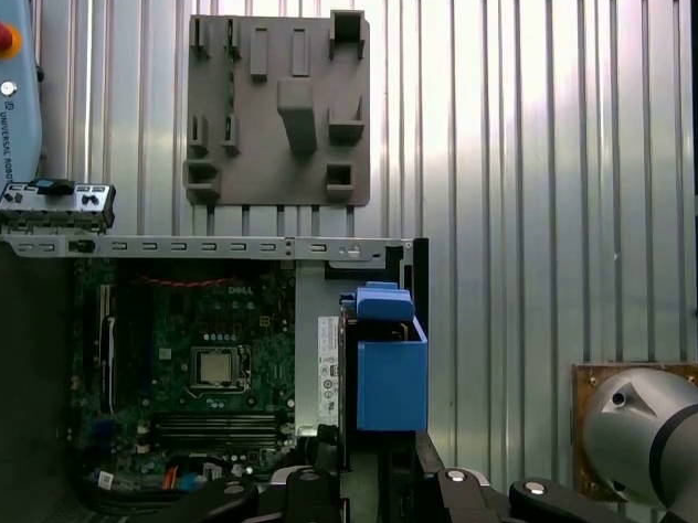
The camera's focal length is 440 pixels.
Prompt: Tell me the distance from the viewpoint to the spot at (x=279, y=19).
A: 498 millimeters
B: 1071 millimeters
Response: A

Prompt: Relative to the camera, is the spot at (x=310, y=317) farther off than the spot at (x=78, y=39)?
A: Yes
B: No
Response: B

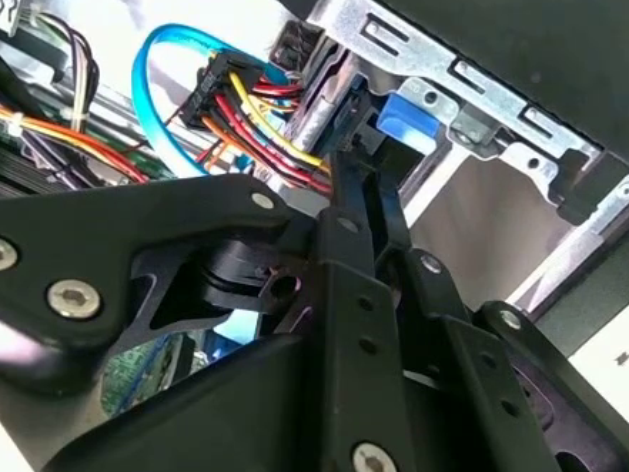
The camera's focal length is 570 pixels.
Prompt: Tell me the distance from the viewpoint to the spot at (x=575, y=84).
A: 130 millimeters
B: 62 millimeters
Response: A

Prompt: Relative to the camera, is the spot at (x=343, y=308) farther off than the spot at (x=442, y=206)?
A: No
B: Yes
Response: A

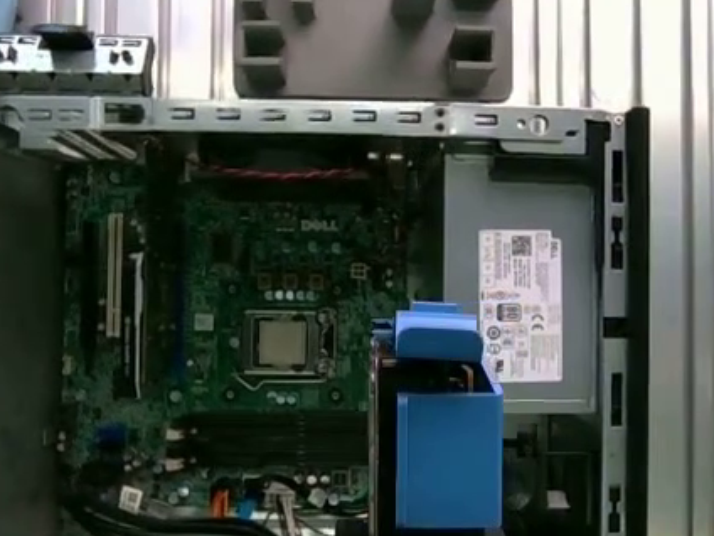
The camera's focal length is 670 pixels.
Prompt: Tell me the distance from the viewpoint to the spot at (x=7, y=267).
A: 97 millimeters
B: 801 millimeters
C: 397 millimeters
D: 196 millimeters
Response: C

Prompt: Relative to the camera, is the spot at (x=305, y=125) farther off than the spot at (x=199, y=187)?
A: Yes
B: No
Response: B

